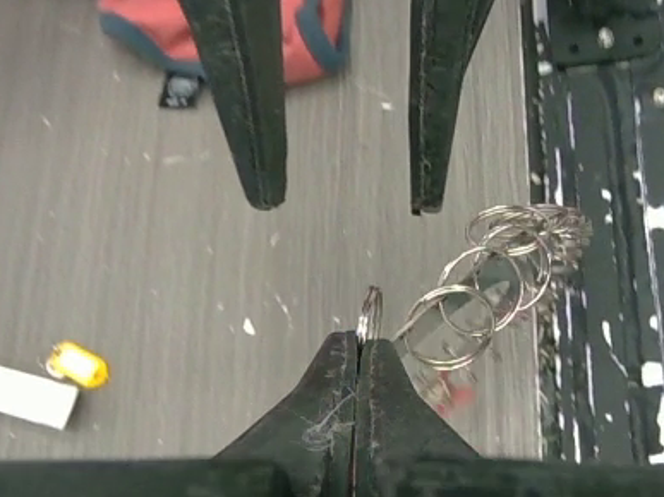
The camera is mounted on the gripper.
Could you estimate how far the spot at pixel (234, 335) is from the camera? 463 millimetres
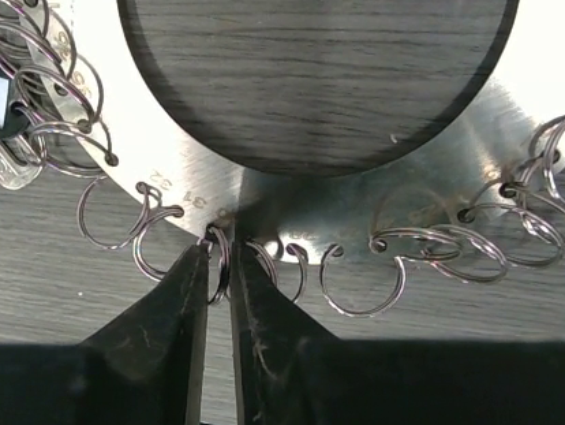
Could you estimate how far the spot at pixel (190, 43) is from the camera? 127 millimetres
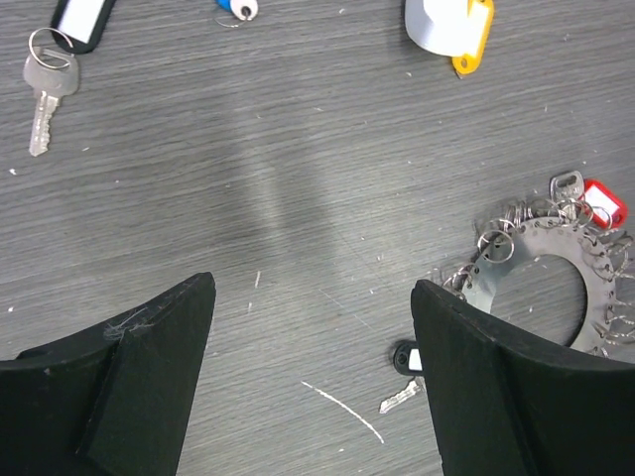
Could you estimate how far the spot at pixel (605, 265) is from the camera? 292 millimetres
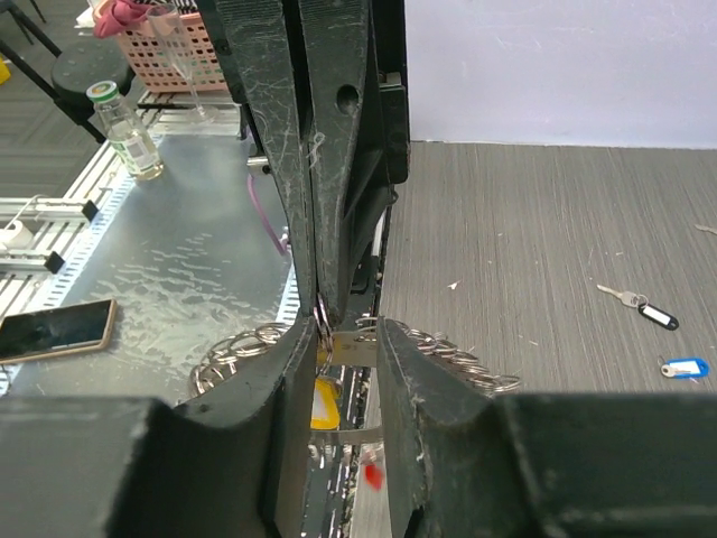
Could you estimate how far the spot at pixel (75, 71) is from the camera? 1457 millimetres
